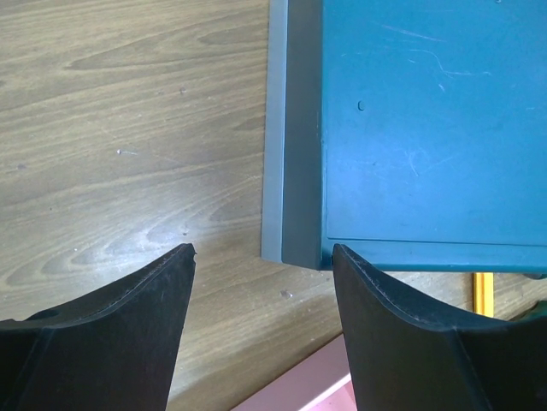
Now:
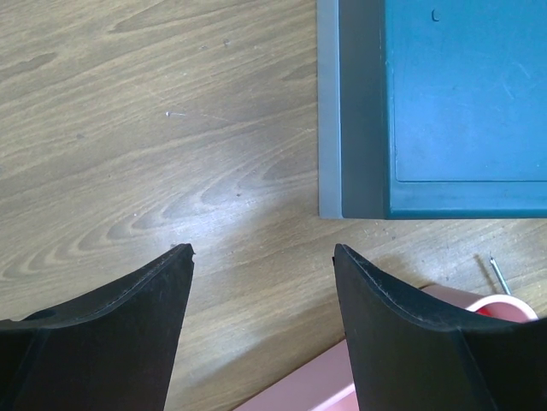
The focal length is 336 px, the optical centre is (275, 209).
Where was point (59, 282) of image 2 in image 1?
out of view
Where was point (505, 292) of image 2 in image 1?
hidden
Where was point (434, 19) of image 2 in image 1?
[360, 108]
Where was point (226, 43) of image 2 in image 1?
[182, 91]
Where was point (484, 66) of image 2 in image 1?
[396, 148]
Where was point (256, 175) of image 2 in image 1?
[203, 215]
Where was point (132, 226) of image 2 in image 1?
[71, 261]
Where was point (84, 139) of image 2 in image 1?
[26, 169]
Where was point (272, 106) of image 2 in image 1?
[222, 152]
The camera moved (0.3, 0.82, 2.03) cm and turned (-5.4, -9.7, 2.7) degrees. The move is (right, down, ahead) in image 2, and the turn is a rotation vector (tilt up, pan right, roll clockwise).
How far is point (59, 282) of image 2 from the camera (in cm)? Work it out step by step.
Same point in image 1: out of view, so can't triangulate
Depth ≈ 28.6 cm
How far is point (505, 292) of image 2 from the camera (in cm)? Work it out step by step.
Same point in image 1: hidden, so can't triangulate
Depth ≈ 30.0 cm
